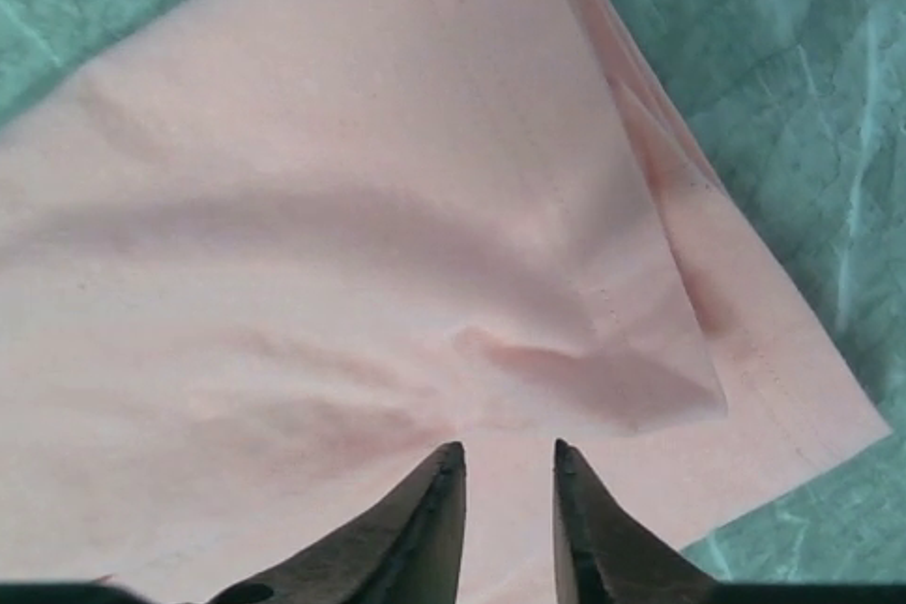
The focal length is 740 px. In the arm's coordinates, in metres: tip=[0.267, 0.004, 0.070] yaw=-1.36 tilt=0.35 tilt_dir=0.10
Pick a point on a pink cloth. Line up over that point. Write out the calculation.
Pink cloth: at (379, 208)
Where the gripper would land: (507, 330)
Gap right in the image ≈ -0.031 m
Gap up in the image ≈ 0.035 m
Image right, in the arm's axes = (cos(yaw), sin(yaw)) = (cos(-1.36), sin(-1.36)) = (0.209, -0.978)
Image up, in the arm's axes = (-sin(yaw), cos(yaw)) = (0.978, 0.209)
Move = gap right · image right + gap up · image up = -0.031 · (0.209, -0.978) + 0.035 · (0.978, 0.209) = (0.028, 0.038) m
Target = tip + move = (0.267, 0.004) + (0.028, 0.038) = (0.295, 0.042) m
Length of the move = √(0.028² + 0.038²) = 0.047 m
Lined up before moving (within 0.02 m)? 0.047 ≥ 0.02, so no
